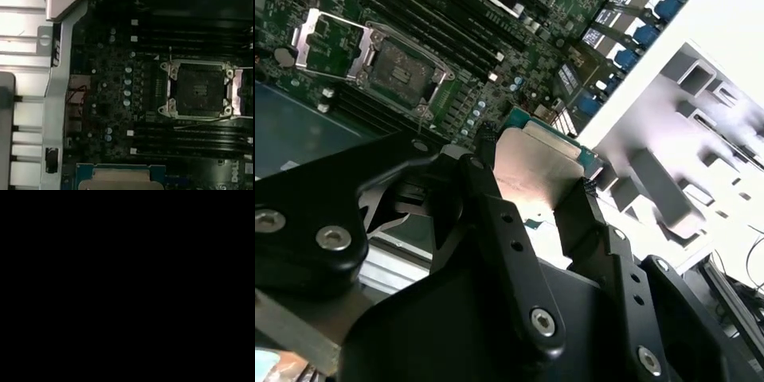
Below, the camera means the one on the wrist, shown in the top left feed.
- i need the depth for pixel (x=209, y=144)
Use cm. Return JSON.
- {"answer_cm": 39.5}
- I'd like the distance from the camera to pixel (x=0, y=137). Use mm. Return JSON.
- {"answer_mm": 392}
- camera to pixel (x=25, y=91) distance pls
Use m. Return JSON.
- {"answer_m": 0.401}
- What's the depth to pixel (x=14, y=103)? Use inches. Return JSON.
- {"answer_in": 15.7}
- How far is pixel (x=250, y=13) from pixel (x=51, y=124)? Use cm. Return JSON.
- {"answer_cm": 26.5}
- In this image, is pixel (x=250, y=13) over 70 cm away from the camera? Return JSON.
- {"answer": false}
